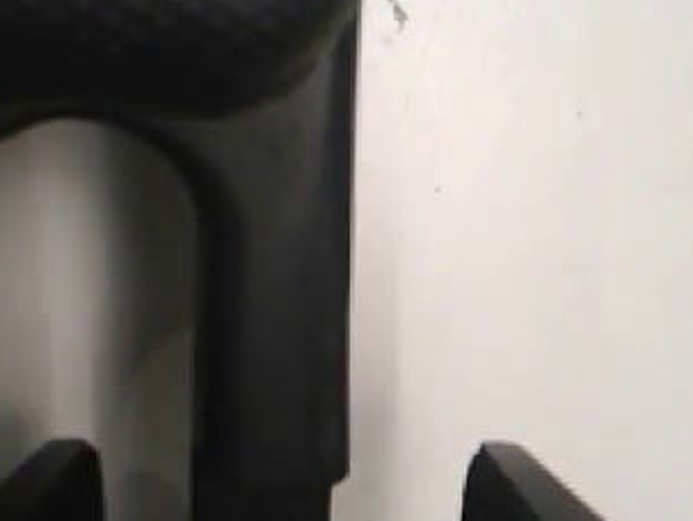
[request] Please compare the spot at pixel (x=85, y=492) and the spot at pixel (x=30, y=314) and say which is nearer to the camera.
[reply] the spot at pixel (x=85, y=492)
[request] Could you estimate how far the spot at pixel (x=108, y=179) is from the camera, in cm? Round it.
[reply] 14 cm
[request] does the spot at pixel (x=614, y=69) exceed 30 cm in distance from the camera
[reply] nope
